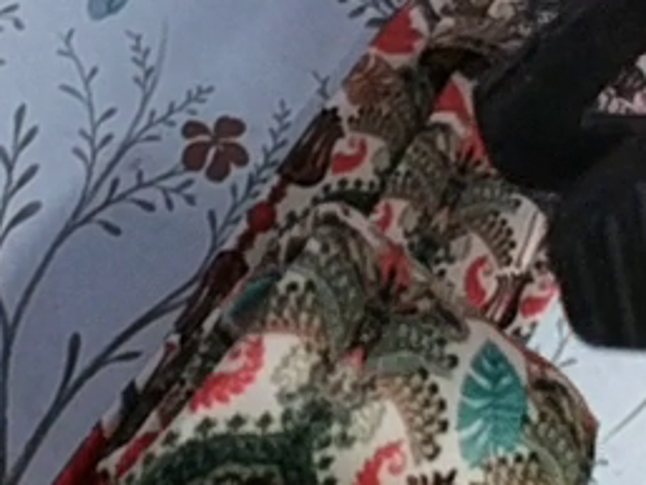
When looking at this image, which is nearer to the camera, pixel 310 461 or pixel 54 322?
pixel 310 461

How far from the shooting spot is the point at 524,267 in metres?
0.170

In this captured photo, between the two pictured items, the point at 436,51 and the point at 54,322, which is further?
the point at 436,51

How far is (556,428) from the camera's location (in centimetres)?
10.8

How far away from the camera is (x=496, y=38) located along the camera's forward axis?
7.66 inches

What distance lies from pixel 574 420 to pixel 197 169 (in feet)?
0.278

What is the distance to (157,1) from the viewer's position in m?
0.167

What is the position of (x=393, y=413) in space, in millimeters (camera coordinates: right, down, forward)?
(8, 20, 98)

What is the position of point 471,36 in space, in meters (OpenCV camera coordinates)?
(0.034, -0.047, 0.191)

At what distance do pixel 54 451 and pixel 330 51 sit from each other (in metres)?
0.100

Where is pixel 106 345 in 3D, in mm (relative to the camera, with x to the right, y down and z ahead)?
(-37, 18, 144)

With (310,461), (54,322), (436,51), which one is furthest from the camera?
(436,51)

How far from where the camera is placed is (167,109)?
161mm

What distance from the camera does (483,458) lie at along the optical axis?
0.102 meters

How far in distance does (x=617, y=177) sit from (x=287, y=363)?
41 mm

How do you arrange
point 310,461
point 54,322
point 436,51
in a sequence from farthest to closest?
point 436,51 → point 54,322 → point 310,461

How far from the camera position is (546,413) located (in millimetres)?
109

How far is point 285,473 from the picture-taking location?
0.313 feet

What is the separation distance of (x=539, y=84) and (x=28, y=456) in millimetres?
100

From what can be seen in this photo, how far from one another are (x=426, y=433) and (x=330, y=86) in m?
0.097

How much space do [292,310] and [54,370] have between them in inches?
2.45

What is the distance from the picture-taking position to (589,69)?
0.119 meters
